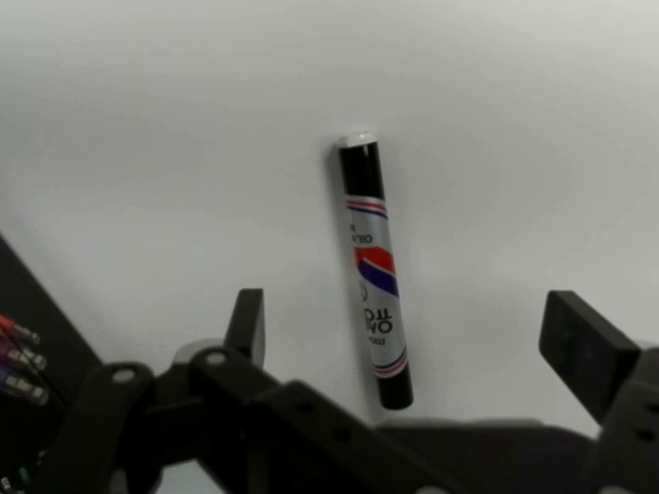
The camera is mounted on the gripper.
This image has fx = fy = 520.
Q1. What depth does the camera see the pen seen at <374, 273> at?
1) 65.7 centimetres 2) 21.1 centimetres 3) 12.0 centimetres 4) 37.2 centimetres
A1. 2)

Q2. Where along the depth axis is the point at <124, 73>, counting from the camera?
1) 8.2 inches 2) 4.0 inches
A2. 1)

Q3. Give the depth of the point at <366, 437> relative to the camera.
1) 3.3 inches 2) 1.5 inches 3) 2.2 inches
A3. 1)

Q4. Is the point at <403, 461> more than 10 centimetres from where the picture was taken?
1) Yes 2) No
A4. 2)

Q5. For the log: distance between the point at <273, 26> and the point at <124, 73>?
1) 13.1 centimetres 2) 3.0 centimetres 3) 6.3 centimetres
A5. 3)

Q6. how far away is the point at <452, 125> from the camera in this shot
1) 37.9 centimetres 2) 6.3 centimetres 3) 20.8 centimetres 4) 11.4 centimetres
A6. 3)

